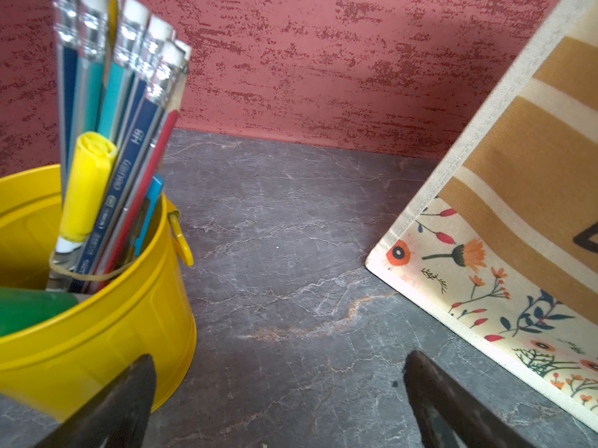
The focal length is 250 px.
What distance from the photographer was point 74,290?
0.344 feet

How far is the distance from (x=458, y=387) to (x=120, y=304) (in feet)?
0.380

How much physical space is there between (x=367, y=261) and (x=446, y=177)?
3.89 inches

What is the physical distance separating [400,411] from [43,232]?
0.798 ft

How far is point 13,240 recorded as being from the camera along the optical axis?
0.390ft

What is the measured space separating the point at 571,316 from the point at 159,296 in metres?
0.242

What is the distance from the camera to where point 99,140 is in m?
0.085

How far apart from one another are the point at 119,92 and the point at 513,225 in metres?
0.222

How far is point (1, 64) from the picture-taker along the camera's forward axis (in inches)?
9.27

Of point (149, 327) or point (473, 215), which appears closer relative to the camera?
point (149, 327)

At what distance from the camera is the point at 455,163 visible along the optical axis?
0.182m

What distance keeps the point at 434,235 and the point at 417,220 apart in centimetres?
1.6

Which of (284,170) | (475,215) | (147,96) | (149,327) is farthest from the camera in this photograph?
(284,170)

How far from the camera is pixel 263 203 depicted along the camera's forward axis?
298 mm

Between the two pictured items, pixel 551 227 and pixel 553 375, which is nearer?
pixel 551 227

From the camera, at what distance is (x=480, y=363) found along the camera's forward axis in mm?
209

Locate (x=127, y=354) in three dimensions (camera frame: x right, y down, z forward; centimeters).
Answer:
(-7.6, 5.4, 10.6)

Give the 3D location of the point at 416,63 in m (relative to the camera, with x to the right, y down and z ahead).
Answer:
(0.165, -0.214, 0.369)

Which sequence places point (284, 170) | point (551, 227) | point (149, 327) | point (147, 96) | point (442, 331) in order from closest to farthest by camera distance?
point (147, 96), point (149, 327), point (551, 227), point (442, 331), point (284, 170)

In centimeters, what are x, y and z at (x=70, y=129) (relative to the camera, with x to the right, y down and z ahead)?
(-8.6, -3.3, 8.8)

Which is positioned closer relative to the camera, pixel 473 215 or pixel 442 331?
pixel 473 215

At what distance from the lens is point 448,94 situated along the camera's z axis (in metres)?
0.398

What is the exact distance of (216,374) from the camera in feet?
0.559
